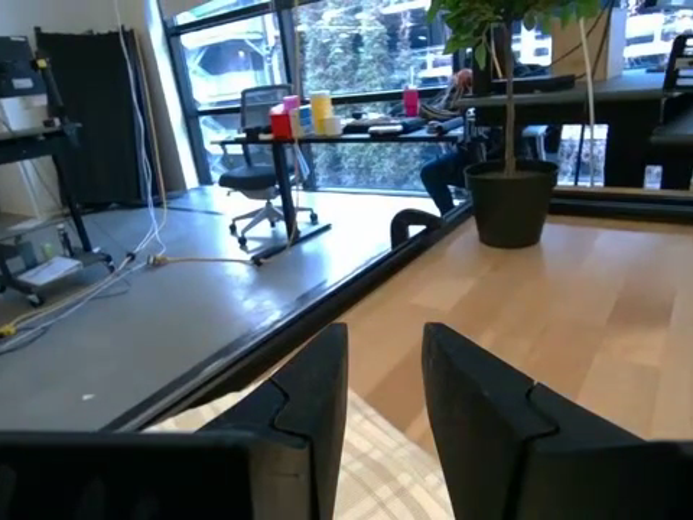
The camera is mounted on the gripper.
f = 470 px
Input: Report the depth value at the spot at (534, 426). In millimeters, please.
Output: 61 millimeters
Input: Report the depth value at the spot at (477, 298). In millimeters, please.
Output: 511 millimeters
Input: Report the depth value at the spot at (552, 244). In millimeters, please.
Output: 617 millimeters
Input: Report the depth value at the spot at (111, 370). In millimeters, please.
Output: 1931 millimeters
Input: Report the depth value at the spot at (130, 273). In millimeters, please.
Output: 2981 millimeters
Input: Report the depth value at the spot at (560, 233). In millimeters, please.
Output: 650 millimeters
